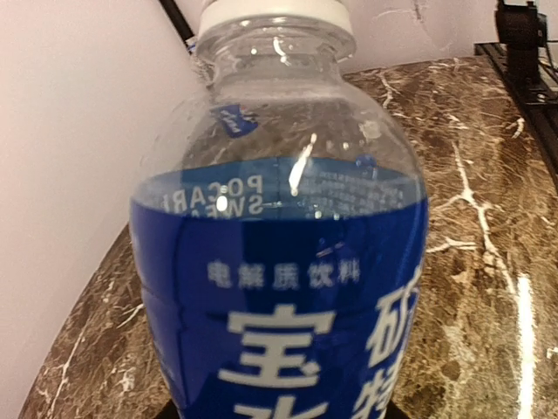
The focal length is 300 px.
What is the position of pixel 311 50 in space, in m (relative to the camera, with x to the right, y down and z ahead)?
(0.010, -0.041, 0.069)

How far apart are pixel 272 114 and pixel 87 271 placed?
0.597 m

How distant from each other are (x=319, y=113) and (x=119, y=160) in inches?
25.11

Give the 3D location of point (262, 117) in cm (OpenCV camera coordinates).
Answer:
(-0.2, -2.0, 6.1)

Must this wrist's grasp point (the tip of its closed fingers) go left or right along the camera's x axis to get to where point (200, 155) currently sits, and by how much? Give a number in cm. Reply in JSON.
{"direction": "left", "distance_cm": 1.7}

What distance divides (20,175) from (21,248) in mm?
129

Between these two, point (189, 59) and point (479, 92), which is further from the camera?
point (189, 59)

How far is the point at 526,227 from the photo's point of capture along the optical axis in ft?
0.723

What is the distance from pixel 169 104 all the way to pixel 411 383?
2.508 feet

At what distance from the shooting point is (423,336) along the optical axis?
210mm

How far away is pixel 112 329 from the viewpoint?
0.367 m

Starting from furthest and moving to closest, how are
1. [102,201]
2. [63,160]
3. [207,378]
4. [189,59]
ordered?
[189,59]
[102,201]
[63,160]
[207,378]

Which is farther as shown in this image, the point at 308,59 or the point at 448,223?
the point at 448,223

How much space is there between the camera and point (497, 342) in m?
0.173

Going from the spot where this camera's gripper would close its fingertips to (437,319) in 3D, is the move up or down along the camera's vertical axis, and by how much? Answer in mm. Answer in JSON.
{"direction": "down", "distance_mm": 37}

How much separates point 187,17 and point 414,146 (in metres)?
0.729

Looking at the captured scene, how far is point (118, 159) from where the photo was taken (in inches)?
23.17

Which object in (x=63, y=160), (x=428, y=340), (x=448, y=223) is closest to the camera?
(x=428, y=340)

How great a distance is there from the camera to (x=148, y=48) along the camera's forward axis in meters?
0.650

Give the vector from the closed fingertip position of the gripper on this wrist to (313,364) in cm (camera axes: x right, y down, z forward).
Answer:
(0.5, -2.6, -4.3)

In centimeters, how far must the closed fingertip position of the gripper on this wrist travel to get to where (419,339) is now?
17.4

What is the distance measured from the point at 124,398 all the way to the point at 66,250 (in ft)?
1.082

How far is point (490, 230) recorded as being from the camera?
0.790 feet

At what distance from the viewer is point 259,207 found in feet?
0.165

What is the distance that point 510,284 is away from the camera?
19.7 cm

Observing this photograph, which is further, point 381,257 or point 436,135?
point 436,135

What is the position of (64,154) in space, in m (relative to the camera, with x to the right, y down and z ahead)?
(-0.404, -0.109, 0.479)
